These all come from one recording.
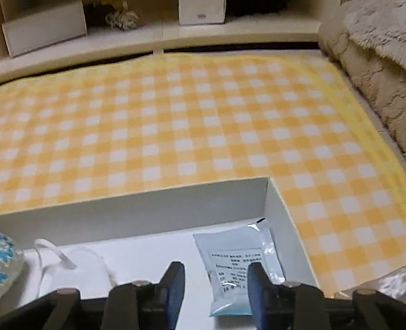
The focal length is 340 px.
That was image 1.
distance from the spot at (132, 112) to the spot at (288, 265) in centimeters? 29.1 cm
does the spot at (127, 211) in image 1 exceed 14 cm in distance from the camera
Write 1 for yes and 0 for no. 1
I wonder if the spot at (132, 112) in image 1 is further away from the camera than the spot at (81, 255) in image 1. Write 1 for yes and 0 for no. 1
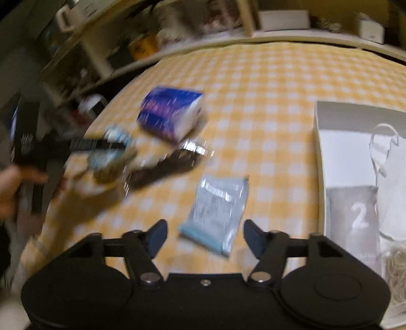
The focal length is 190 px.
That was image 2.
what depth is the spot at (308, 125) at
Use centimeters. 25.3 cm
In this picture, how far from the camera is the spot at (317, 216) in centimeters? 18.1 cm
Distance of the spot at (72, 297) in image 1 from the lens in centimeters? 9.0 cm
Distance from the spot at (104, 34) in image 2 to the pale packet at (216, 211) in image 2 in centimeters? 98.7 cm
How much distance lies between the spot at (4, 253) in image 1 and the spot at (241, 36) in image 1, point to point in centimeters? 50.9 cm
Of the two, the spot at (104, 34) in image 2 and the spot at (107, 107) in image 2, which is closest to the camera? the spot at (107, 107) in image 2
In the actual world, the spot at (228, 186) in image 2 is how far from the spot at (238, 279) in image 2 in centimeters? 17.7 cm
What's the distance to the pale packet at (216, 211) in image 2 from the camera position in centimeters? 22.0 cm
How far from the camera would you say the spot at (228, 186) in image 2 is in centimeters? 23.5 cm
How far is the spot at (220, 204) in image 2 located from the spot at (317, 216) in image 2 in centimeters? 11.6 cm
